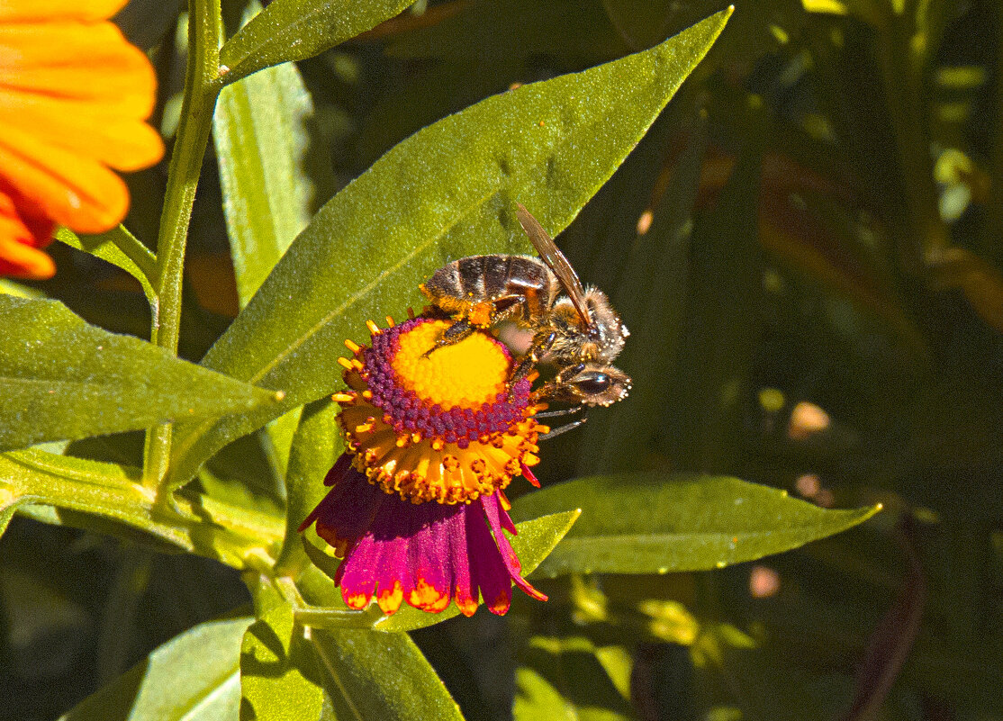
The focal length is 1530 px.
nearer item, the flower head at (429, 471) vs the spot at (864, 145): the flower head at (429, 471)
the narrow lanceolate leaf at (438, 218) z distance from camera: 3.7 inches
nearer the camera, the spot at (377, 135) or the spot at (356, 6): the spot at (356, 6)
the spot at (377, 135) distance from the narrow lanceolate leaf at (438, 218): 1.6 inches
the flower disc floret depth from viewpoint: 3.5 inches
the spot at (94, 167) depth: 2.9 inches
estimated 3D distance, the spot at (864, 145) to the flower head at (429, 471): 2.7 inches
spatial distance the flower disc floret at (437, 414) to the spot at (94, 167): 1.0 inches
